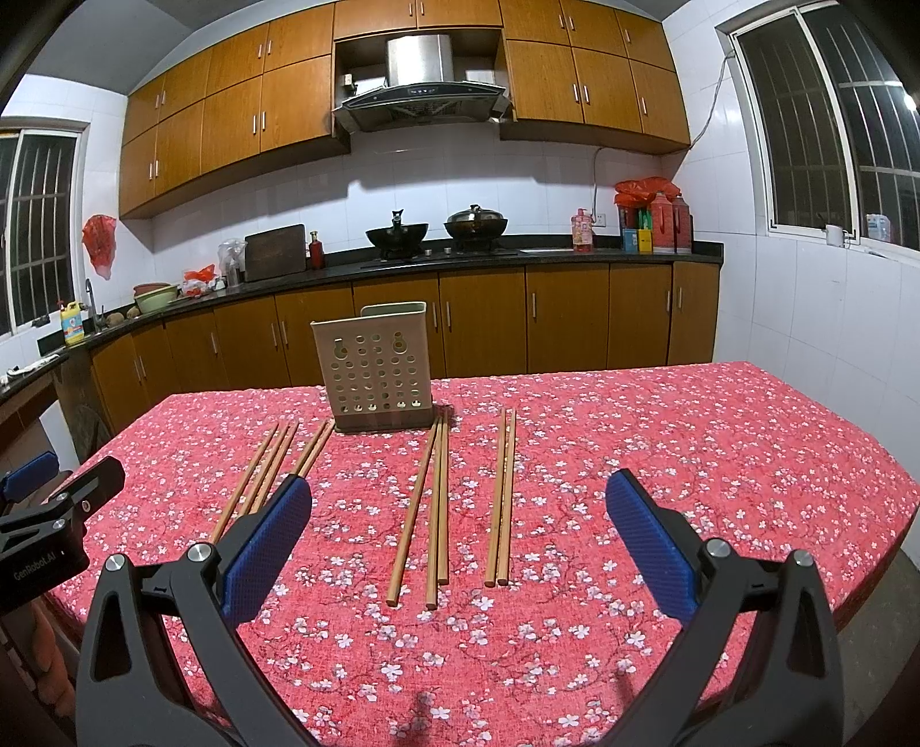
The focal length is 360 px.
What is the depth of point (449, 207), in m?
1.862
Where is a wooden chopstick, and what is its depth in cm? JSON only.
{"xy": [253, 462], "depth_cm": 34.8}
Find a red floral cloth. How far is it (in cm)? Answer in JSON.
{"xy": [541, 659], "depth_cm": 15.2}
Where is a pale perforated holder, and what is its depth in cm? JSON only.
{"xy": [375, 354], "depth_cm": 39.1}
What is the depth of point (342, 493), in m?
0.312
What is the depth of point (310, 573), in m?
0.218
